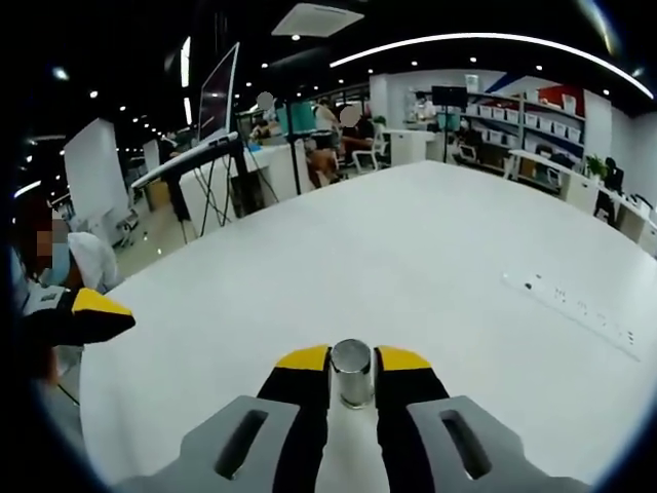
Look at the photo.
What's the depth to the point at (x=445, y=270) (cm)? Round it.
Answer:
23 cm
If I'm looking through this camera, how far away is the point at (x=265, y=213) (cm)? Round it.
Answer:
43 cm
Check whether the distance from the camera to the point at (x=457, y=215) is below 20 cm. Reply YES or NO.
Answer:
NO
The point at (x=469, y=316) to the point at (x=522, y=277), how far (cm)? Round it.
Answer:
11 cm
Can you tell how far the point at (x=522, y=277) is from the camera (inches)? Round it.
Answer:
8 in
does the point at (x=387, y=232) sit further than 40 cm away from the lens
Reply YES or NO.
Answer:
NO
